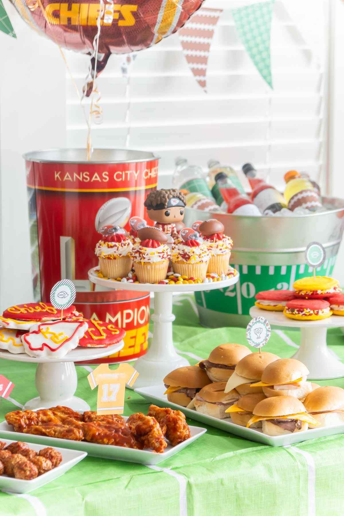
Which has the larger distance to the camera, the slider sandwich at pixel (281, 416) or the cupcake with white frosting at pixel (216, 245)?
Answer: the cupcake with white frosting
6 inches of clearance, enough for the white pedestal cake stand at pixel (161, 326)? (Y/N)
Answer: N
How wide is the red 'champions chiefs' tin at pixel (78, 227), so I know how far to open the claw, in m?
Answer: about 0.215 meters
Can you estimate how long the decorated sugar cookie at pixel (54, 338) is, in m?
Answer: about 0.098 meters
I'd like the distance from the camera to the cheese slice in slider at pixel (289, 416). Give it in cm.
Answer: about 133.3 centimeters
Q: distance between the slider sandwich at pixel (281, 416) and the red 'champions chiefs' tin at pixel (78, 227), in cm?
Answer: about 56.9 centimeters
